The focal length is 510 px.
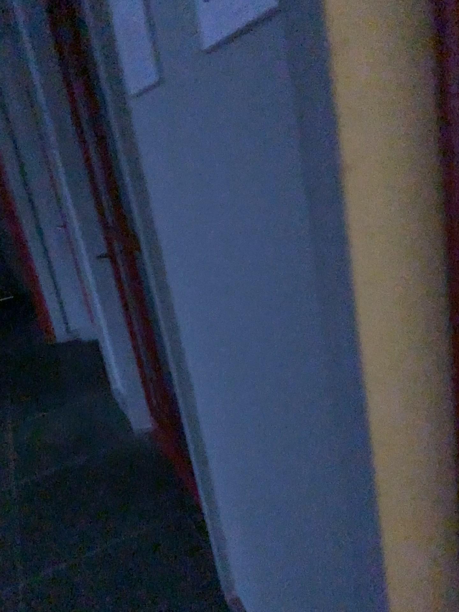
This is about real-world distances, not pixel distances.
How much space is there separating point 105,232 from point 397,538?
74.7 inches

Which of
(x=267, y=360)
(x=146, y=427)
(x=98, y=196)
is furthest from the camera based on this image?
(x=146, y=427)

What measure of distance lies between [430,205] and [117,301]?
6.78 feet

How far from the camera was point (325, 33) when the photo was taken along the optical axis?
0.42 meters

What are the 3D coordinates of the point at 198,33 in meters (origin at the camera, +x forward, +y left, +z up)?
(0.73, 0.04, 0.38)

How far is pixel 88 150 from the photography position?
2025mm

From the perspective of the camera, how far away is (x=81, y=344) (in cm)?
426

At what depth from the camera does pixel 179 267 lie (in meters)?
1.14

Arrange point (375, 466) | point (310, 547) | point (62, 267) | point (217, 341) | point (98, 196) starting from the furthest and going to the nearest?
1. point (62, 267)
2. point (98, 196)
3. point (217, 341)
4. point (310, 547)
5. point (375, 466)

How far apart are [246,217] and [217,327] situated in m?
0.33

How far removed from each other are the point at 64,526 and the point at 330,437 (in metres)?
1.79

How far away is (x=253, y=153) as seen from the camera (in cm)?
67

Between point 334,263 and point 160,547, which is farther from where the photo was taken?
point 160,547

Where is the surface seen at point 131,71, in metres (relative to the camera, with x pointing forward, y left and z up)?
(1.05, 0.20, 0.47)

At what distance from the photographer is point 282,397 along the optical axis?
0.81 m

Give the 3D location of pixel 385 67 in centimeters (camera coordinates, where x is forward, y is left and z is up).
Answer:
(44, -13, 20)

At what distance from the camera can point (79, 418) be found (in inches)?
117

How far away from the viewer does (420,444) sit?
0.55 m

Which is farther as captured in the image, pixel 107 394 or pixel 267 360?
pixel 107 394

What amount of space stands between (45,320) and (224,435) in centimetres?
362

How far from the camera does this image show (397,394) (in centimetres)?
53

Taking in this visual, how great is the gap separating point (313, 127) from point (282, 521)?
0.78 metres

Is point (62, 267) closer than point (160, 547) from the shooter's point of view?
No
